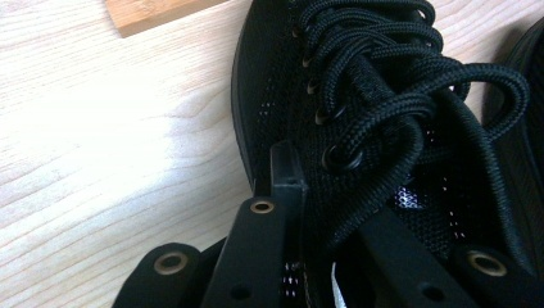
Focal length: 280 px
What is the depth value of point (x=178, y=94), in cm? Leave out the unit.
17.0
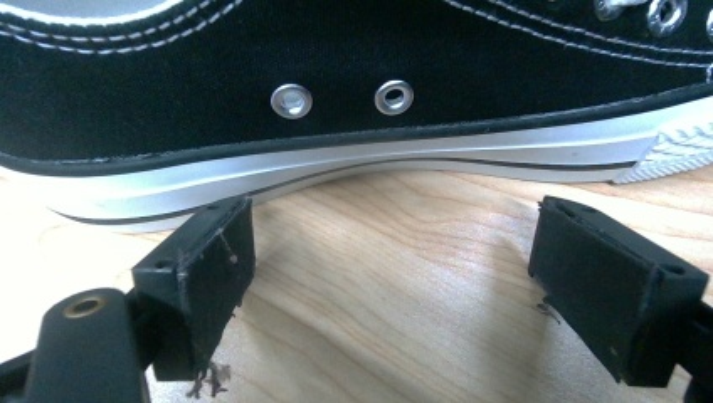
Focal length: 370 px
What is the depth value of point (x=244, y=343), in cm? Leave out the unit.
12.5
